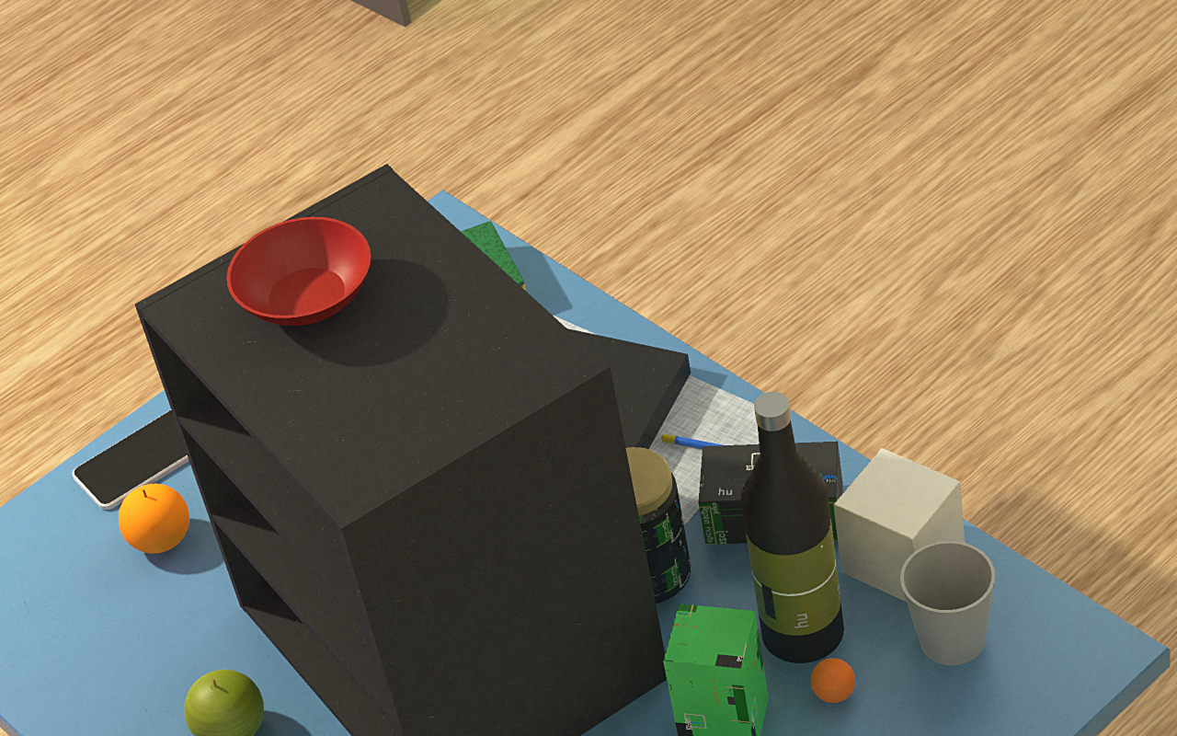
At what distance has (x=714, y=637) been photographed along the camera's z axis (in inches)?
98.10

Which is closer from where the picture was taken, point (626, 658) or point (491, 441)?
point (491, 441)

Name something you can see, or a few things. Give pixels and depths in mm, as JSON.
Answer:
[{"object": "bowl", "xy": [299, 270], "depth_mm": 2473}, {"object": "bottle", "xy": [790, 543], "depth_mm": 2501}]

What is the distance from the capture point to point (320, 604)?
2.559 metres

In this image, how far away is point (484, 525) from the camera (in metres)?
2.357

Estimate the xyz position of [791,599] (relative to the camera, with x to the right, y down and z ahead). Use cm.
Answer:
(18.0, 20.5, 255.5)

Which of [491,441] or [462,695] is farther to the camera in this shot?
[462,695]

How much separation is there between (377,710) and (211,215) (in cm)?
161.7

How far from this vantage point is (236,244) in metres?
4.070

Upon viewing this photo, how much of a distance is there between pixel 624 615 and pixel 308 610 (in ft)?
0.923

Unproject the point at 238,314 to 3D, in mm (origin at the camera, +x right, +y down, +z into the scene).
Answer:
(-298, -46, 2451)

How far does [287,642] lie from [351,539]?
46.3 centimetres

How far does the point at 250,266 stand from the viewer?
8.064 ft

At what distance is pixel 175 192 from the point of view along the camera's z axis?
4170 mm

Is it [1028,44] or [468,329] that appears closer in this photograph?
[468,329]

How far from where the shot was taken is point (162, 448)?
2918 mm

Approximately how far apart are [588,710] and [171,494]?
0.498 metres

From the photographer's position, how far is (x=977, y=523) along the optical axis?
351.3 centimetres
